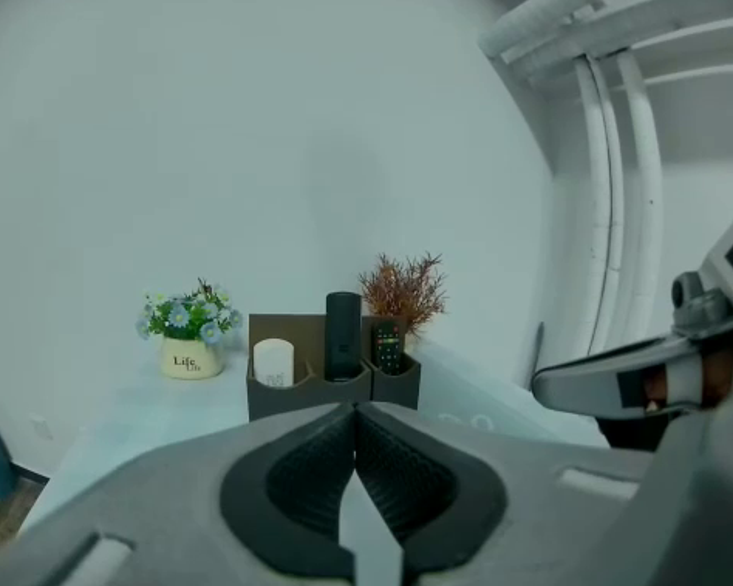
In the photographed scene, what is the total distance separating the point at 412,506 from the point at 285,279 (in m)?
0.51

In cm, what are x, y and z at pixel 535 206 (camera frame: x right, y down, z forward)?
(76.7, -39.1, 89.8)

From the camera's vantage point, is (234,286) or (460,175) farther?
(460,175)

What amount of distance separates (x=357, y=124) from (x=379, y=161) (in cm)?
11.6

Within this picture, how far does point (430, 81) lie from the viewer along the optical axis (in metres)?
0.60

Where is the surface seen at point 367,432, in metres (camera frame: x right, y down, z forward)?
(0.001, 0.062, 0.094)

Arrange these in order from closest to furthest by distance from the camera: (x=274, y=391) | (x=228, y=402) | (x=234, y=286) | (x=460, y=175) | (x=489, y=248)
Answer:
(x=274, y=391) → (x=228, y=402) → (x=234, y=286) → (x=460, y=175) → (x=489, y=248)

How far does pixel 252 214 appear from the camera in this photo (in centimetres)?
47.6

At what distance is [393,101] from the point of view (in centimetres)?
56.8

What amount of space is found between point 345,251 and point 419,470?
1.781 ft

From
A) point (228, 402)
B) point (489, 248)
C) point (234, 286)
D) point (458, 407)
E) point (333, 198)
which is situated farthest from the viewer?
point (489, 248)

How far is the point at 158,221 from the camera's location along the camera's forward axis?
1.282 ft

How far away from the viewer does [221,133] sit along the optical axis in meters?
0.42

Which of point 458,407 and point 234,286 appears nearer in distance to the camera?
point 458,407

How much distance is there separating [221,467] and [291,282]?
1.661 ft

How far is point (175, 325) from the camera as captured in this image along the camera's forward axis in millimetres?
313

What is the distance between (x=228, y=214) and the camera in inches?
17.85

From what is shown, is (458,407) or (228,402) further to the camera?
(458,407)

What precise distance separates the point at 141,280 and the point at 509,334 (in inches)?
49.71

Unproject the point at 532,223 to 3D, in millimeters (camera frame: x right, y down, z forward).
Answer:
(738, -308, 898)

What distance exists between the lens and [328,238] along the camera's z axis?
1.823 ft

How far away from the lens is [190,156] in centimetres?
39.8

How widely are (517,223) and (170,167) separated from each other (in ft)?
3.75
